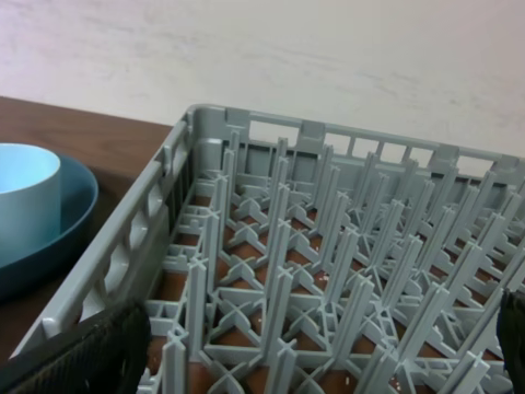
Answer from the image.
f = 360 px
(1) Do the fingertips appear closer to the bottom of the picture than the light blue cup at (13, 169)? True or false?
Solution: True.
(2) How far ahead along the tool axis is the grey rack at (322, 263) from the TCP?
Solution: Approx. 0.222m.
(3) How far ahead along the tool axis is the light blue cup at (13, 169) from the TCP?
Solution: Approx. 0.195m.
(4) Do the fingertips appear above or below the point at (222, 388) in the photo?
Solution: Above.
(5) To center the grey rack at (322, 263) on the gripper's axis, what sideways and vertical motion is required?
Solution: Right: 0.006m, down: 0.137m.
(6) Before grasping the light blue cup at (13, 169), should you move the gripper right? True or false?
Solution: False.
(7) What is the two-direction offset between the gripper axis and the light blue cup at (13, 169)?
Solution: Left: 0.246m, down: 0.028m.
